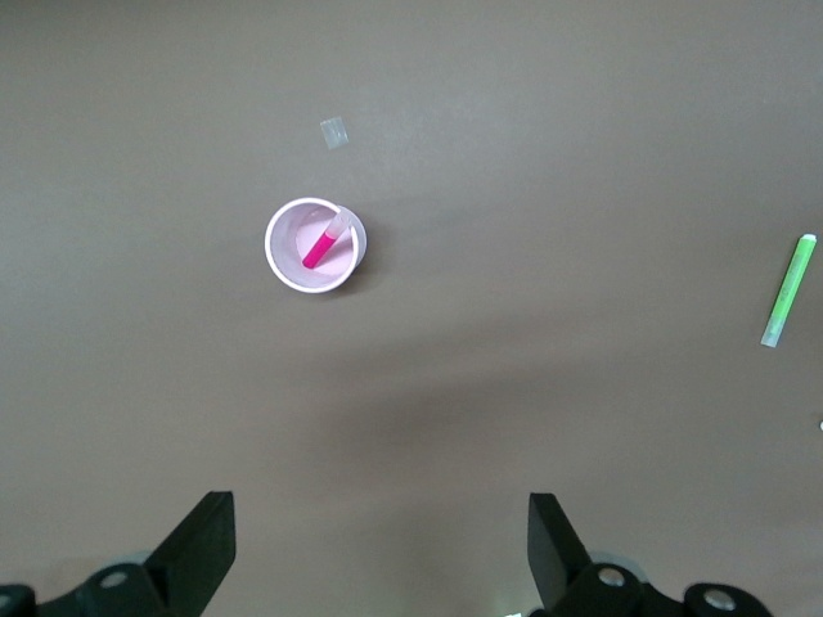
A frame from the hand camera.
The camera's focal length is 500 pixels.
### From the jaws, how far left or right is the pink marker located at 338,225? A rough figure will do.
Left: 6 centimeters.

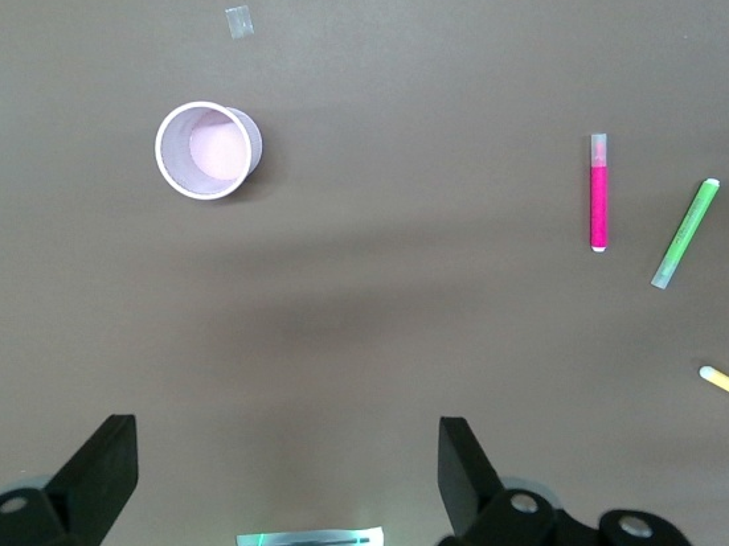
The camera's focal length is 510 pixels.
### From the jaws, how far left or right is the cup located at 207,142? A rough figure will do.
Left: 12 centimeters.

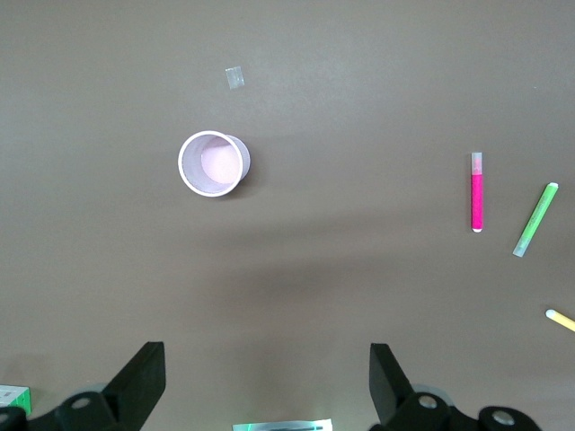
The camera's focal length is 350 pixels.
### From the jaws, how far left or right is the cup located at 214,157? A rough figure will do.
Left: 11 centimeters.

